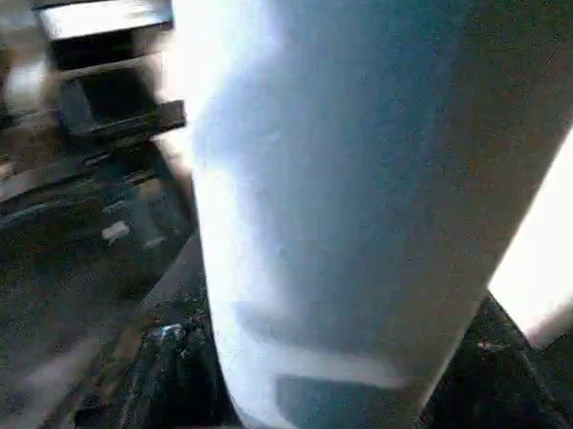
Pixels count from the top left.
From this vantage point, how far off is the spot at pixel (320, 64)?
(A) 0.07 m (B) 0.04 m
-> B
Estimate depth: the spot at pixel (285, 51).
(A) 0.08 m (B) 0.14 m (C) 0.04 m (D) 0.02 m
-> C
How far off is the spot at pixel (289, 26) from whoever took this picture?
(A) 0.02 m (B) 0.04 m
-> B
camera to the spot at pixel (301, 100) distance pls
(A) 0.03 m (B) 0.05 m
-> B
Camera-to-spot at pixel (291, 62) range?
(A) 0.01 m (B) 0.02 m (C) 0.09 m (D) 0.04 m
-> D
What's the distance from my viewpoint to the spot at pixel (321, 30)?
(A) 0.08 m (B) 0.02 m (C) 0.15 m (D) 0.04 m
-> D
